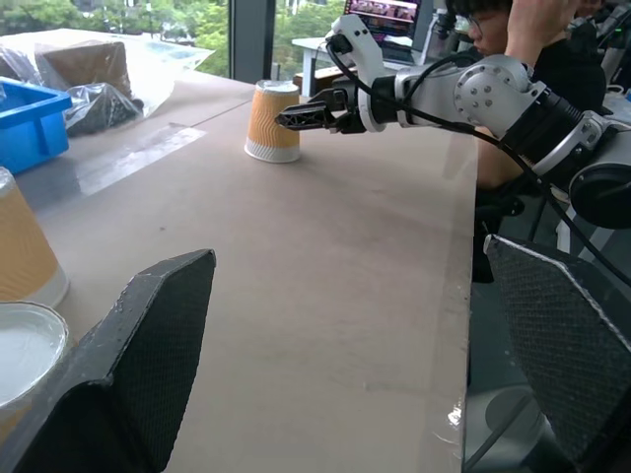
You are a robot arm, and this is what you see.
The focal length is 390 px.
I'd like the distance from the camera to the surface at (198, 133).
0.532m

I'd like the distance from the camera to the surface at (74, 110).
0.457m

I'd like the distance from the camera to the surface at (277, 241).
0.344m

I'd like the distance from the camera to the surface at (307, 396).
0.223m

